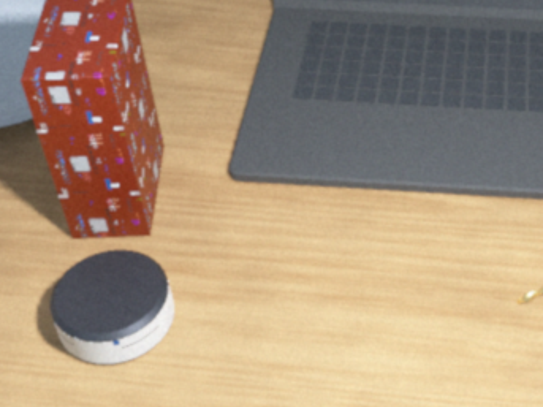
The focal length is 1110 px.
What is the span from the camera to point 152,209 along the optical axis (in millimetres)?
922

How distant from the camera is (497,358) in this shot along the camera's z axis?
2.612 ft

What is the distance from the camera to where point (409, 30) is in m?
1.043

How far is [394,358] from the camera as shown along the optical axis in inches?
31.73

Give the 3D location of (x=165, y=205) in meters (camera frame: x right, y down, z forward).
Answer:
(-0.086, 0.001, 0.933)

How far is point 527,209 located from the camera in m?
0.891

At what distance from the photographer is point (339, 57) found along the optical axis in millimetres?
1023

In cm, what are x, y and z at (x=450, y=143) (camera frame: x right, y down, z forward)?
(15.2, -5.1, 93.4)

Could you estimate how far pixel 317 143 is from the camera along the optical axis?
3.115 feet

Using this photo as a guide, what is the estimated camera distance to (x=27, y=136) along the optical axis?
100.5 centimetres

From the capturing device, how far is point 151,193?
0.917 metres
